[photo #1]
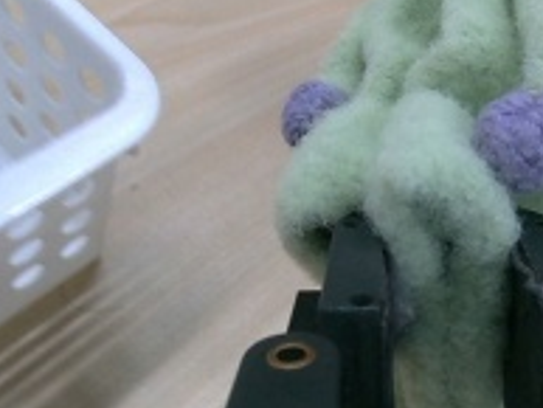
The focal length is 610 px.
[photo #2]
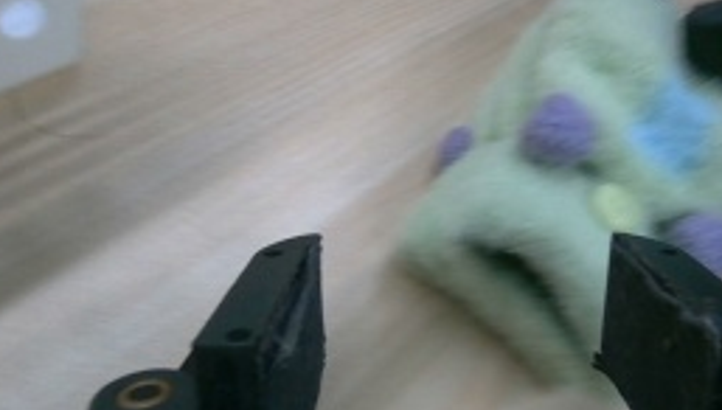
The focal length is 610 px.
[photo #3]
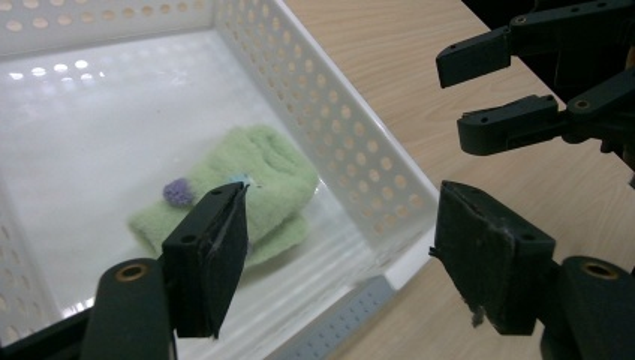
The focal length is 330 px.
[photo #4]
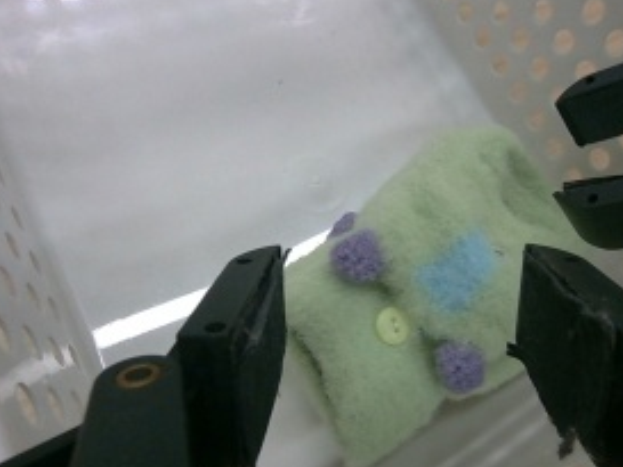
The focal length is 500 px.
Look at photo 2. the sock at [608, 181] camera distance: 13.2cm
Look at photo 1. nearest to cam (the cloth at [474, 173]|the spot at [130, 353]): the cloth at [474, 173]
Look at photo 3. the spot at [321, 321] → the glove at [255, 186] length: 9.0cm
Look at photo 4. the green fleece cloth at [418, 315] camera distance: 14.3cm
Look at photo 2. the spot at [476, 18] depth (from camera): 21.1cm
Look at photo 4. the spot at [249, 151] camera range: 20.2cm
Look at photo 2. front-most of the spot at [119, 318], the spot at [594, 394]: the spot at [119, 318]
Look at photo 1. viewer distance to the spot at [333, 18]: 32.4cm
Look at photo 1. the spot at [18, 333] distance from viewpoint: 20.0cm
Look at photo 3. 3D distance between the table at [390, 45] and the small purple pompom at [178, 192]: 33.3cm
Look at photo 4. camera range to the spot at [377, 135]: 21.7cm
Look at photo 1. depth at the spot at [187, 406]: 19.7cm
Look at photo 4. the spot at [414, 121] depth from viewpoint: 22.3cm
